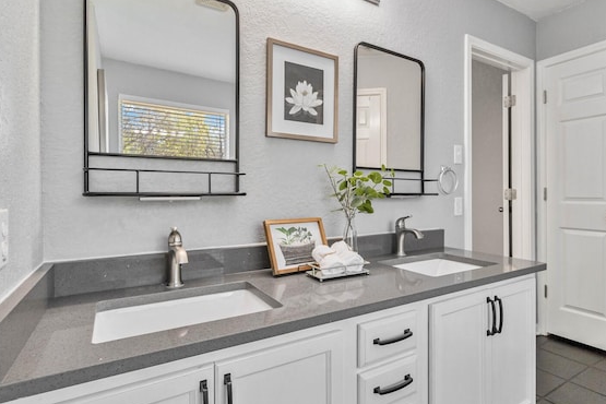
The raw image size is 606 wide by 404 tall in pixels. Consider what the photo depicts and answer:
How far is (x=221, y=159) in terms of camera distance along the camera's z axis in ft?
4.76

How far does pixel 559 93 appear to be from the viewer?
2701 mm

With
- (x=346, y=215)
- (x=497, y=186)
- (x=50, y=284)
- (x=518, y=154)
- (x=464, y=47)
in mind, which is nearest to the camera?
(x=50, y=284)

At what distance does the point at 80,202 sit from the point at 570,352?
3117 mm

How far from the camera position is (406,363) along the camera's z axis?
47.8 inches

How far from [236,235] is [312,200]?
0.41 m

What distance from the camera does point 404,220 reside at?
6.42ft

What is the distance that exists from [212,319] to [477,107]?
3509 mm

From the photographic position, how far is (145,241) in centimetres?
132

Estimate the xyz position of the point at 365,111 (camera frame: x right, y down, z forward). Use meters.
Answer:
(0.32, -0.46, 1.87)

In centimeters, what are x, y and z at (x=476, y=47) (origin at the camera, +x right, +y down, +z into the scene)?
(115, -103, 240)

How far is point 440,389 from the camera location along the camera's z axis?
1.30 metres

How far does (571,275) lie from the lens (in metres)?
2.65

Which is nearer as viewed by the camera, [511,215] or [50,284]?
[50,284]

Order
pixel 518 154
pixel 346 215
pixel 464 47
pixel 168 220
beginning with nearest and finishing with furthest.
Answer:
pixel 168 220 → pixel 346 215 → pixel 464 47 → pixel 518 154

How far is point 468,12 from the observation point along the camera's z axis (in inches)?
93.0

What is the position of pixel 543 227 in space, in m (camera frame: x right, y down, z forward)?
(1.87, 0.20, 2.79)

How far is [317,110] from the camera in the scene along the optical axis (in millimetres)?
1707

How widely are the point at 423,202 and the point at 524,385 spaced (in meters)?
1.02

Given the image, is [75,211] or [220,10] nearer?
[75,211]

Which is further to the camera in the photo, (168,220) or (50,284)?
(168,220)

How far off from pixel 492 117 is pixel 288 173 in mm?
2808

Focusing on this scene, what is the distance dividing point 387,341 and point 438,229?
1.20 m
